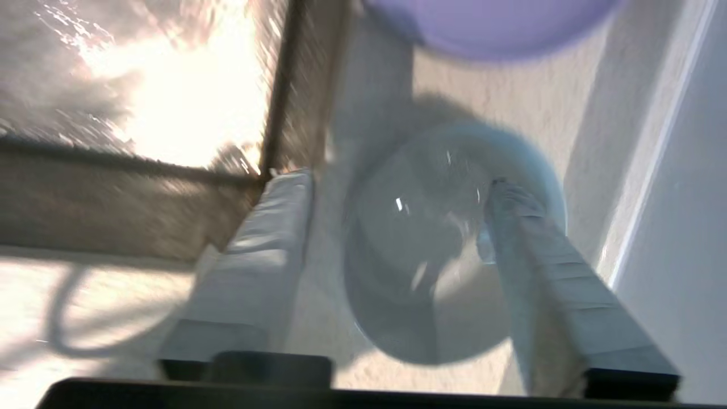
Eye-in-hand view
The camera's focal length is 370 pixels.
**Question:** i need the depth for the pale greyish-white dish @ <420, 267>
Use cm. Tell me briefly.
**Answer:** The pale greyish-white dish @ <420, 267> sits 23.1 centimeters from the camera.

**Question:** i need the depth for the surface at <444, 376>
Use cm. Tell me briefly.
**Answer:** The surface at <444, 376> sits 25.2 centimeters from the camera.

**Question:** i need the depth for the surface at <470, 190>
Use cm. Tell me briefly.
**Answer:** The surface at <470, 190> sits 22.6 centimeters from the camera.

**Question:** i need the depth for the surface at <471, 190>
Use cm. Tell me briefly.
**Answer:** The surface at <471, 190> sits 22.6 centimeters from the camera.

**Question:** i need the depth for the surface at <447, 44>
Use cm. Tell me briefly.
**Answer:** The surface at <447, 44> sits 18.3 centimeters from the camera.

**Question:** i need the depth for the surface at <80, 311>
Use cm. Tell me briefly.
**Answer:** The surface at <80, 311> sits 18.0 centimeters from the camera.

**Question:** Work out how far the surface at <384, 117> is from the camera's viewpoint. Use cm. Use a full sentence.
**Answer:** The picture puts the surface at <384, 117> at a depth of 21.0 centimeters.

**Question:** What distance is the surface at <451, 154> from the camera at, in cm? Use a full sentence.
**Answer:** The distance between the lens and the surface at <451, 154> is 21.7 centimeters.

